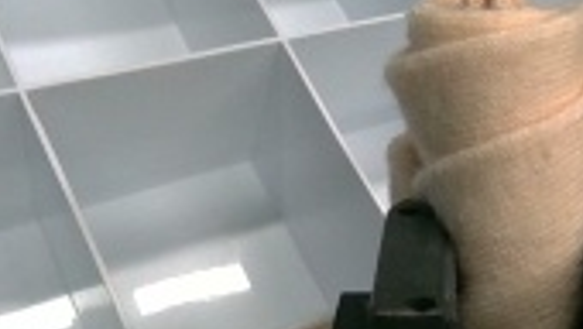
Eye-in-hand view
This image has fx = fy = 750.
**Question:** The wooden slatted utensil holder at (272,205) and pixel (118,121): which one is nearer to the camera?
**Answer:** no wooden slatted utensil holder in this image

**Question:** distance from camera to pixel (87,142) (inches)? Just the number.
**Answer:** 7.7

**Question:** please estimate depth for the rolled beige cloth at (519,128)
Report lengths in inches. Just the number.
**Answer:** 3.2

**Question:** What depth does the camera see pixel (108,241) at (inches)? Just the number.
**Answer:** 8.4

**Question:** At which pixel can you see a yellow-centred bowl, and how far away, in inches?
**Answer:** not in view

